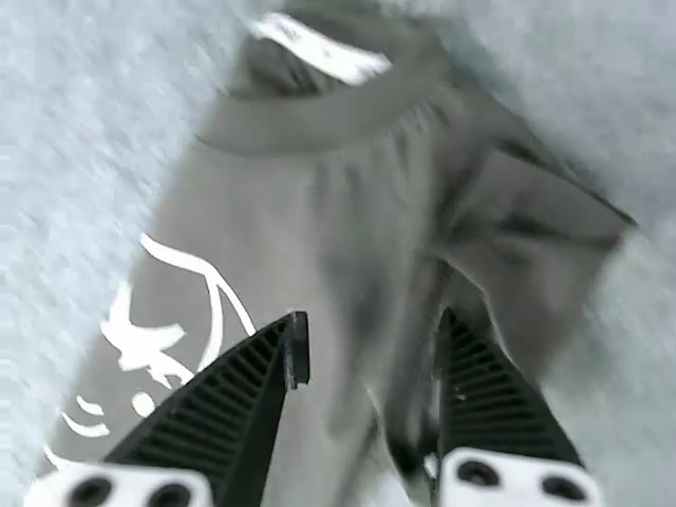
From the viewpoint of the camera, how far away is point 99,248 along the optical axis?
0.23 meters

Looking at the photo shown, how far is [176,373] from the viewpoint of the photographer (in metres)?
0.23

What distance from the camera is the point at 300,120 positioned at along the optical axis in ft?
0.56

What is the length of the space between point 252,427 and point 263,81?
0.14 m

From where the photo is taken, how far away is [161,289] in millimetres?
217

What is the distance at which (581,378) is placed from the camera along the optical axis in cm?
19.6

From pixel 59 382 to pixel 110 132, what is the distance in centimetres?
13.2

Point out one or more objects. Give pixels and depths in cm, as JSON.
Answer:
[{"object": "shirt", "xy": [318, 210], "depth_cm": 17.2}]

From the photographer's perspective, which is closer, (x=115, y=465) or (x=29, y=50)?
(x=115, y=465)

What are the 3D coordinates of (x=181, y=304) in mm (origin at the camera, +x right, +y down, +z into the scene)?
(-65, 25, 216)

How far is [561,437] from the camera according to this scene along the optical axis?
8.3 centimetres

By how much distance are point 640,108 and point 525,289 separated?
80mm

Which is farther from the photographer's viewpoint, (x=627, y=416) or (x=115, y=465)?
(x=627, y=416)

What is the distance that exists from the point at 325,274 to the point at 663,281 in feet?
0.42

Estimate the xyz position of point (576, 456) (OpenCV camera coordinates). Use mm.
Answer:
(41, 34, 79)

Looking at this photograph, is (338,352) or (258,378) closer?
(258,378)

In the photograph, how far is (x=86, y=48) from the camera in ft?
0.67

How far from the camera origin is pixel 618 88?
0.555 ft
